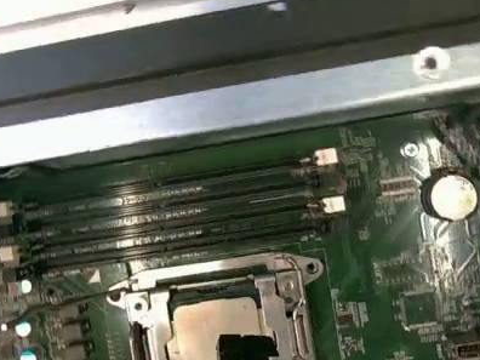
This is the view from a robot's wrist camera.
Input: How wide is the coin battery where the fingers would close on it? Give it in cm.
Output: 2.4
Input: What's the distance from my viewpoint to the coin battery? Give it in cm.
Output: 21.4
